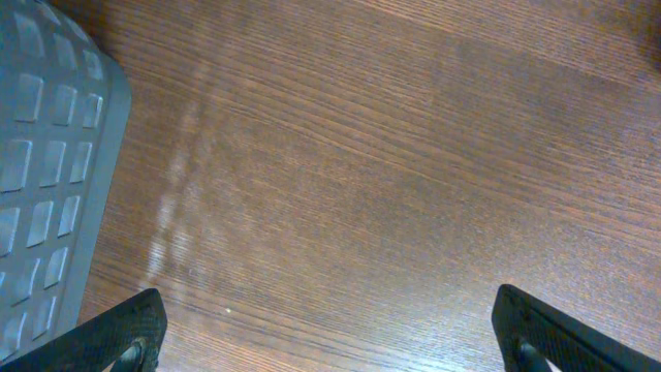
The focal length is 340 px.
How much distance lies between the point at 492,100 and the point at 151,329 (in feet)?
0.807

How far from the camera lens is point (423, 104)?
0.806 feet

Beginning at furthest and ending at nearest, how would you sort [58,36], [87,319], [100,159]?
[87,319], [100,159], [58,36]

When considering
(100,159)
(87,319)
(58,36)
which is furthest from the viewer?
(87,319)

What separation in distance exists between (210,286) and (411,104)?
211 millimetres

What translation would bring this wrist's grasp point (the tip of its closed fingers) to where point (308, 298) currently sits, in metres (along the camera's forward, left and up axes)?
(0.168, 0.017, -0.054)

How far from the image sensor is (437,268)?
0.831 feet

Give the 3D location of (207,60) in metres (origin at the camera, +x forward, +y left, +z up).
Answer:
(0.256, 0.095, 0.097)

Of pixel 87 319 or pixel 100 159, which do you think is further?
pixel 87 319

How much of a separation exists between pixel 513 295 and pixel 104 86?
257 mm

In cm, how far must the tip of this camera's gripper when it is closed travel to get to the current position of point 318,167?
16.7

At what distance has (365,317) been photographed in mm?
261

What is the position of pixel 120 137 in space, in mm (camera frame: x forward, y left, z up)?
(258, 163, 38)

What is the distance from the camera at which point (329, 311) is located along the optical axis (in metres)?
0.262

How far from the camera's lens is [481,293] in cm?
25.2

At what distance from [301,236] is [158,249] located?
11.7 centimetres

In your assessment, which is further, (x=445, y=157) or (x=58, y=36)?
(x=445, y=157)

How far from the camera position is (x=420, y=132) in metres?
0.247

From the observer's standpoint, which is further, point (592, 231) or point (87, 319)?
point (87, 319)

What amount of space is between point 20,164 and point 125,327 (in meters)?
0.148

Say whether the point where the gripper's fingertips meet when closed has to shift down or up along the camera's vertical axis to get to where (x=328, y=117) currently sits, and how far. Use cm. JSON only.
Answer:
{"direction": "up", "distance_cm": 8.6}

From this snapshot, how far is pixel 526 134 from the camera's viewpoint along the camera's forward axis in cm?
24.1

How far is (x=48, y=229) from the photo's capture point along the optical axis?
202mm

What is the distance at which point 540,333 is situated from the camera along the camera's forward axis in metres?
0.074

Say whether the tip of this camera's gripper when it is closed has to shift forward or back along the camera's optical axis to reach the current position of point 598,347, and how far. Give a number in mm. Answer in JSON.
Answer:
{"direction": "back", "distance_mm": 34}

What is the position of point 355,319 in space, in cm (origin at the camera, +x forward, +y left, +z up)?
(26.1, -1.9, -10.4)
